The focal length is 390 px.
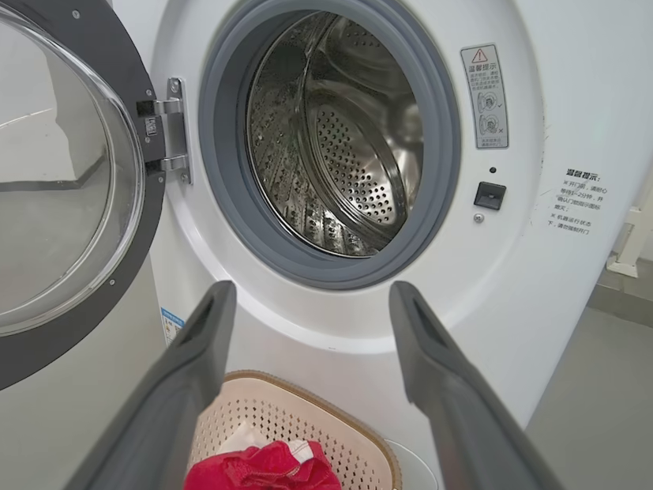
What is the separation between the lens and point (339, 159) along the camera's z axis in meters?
0.845

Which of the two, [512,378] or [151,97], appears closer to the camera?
[512,378]

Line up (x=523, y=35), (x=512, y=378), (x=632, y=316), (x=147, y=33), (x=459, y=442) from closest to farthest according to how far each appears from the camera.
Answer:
(x=459, y=442)
(x=523, y=35)
(x=512, y=378)
(x=147, y=33)
(x=632, y=316)

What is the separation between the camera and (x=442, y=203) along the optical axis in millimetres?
388

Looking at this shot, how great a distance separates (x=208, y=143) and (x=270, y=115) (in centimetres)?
27.2

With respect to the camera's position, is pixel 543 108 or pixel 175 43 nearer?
pixel 543 108

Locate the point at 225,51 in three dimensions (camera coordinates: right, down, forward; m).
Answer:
(-0.121, -0.230, 0.459)

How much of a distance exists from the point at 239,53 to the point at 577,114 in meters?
0.364

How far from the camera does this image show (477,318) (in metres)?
0.387

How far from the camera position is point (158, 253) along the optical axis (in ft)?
2.141

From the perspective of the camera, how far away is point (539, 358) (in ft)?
1.210

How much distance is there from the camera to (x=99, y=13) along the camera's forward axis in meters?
0.411

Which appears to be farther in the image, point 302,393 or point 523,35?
point 302,393

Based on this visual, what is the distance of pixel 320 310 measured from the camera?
1.722 feet

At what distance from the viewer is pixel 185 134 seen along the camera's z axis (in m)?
0.540

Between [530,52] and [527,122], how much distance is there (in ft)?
0.170

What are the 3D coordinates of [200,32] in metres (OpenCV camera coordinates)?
(-0.157, -0.262, 0.473)

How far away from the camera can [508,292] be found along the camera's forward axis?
0.363 m

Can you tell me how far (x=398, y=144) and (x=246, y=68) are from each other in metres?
0.348

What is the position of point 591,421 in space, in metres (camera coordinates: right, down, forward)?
(0.519, 0.347, 0.758)

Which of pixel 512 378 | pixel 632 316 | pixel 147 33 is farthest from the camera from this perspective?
pixel 632 316

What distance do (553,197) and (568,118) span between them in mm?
60

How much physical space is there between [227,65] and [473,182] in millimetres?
321
